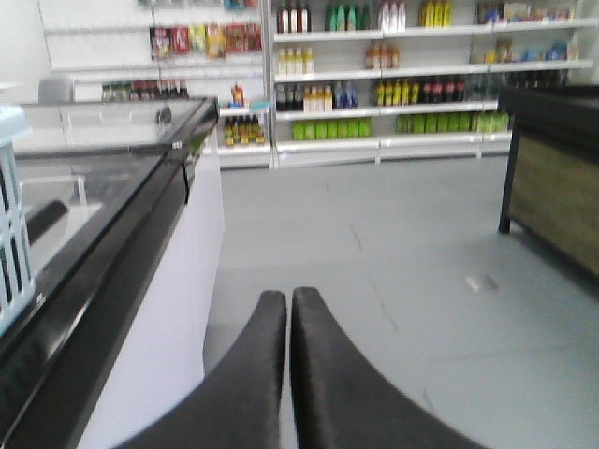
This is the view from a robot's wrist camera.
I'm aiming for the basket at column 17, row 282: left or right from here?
I'd say left.

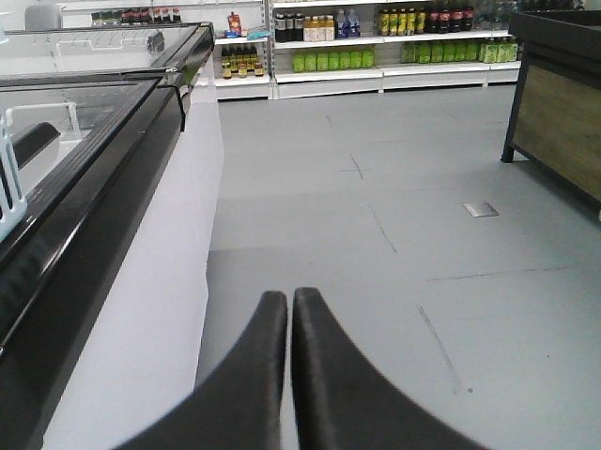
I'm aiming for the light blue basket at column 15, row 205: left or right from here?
I'd say left.

